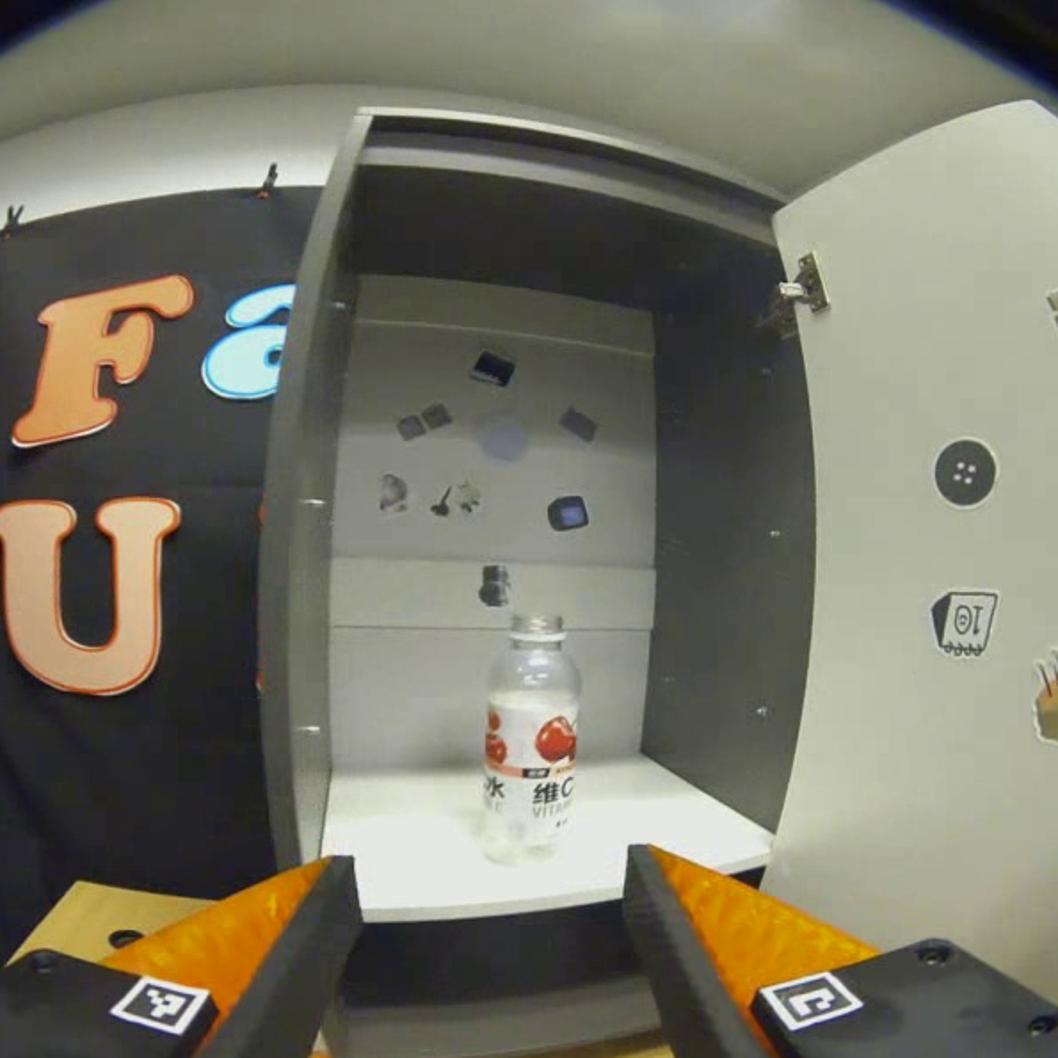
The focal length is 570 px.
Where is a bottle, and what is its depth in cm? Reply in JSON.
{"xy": [534, 671], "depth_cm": 37.2}
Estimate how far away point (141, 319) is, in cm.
68.4
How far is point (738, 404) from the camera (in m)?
0.483
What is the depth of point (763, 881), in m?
0.379
